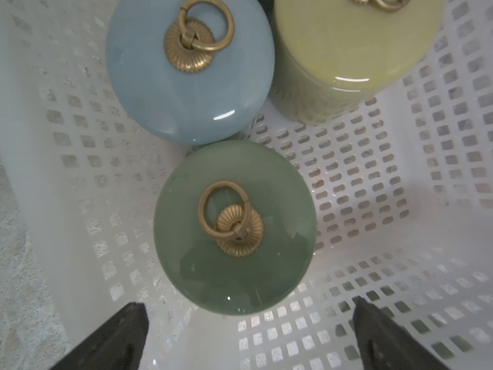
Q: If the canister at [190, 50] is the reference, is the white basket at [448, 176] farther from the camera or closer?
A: farther
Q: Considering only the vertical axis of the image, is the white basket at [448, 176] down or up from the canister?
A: down
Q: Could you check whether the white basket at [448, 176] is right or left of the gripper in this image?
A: right
